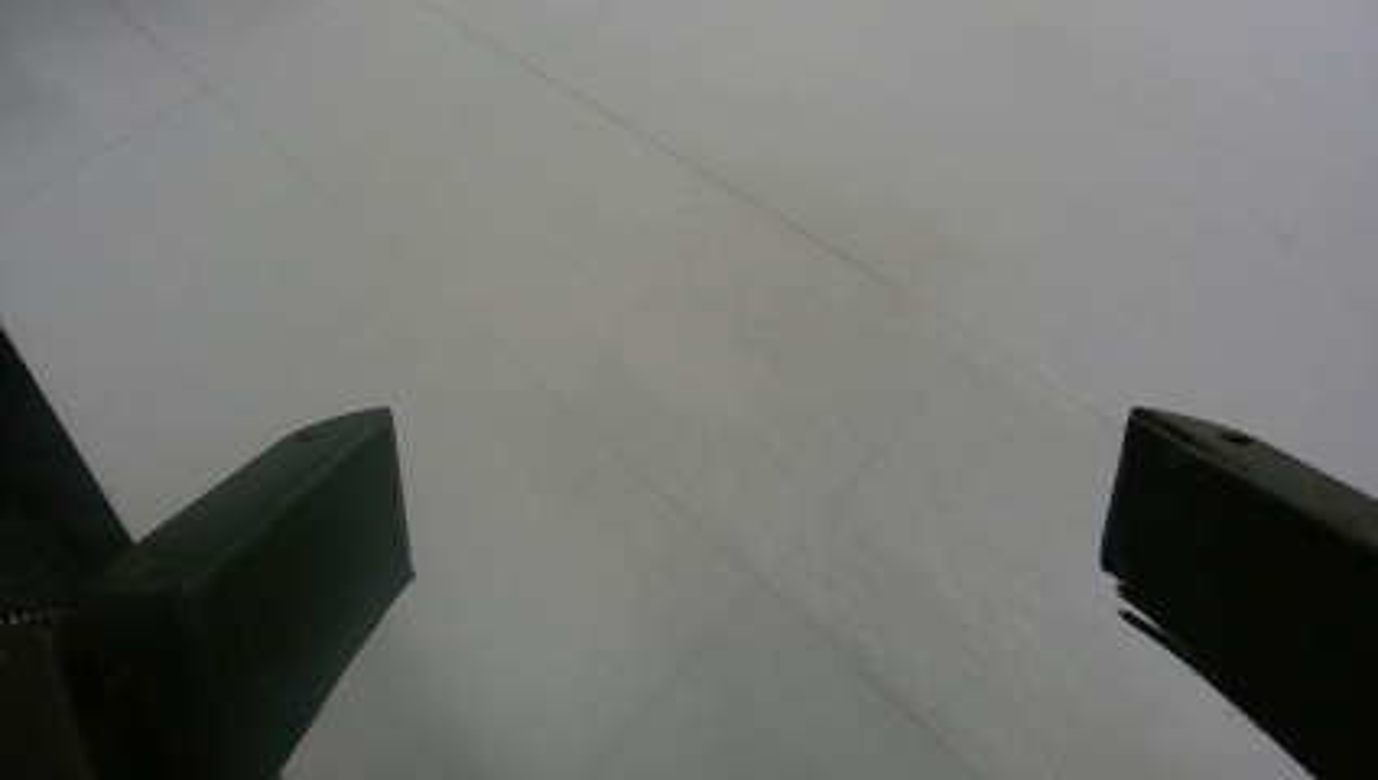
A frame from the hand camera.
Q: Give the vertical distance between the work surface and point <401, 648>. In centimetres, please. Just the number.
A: 0.0
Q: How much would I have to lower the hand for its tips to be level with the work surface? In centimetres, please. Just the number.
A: 7.4
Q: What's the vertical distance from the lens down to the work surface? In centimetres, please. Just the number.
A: 17.6
